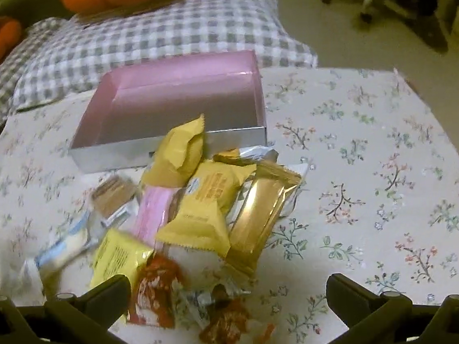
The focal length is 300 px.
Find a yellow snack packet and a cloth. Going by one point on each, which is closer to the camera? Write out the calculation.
Yellow snack packet: at (177, 156), depth ≈ 27.5 cm
Cloth: at (392, 211), depth ≈ 30.4 cm
Compare the depths: 27.5 < 30.4
Closer to the camera: yellow snack packet
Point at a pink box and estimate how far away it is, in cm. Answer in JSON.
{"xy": [137, 103], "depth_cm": 45.2}
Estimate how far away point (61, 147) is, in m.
0.42
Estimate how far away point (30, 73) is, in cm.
47.1
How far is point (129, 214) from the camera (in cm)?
33.3
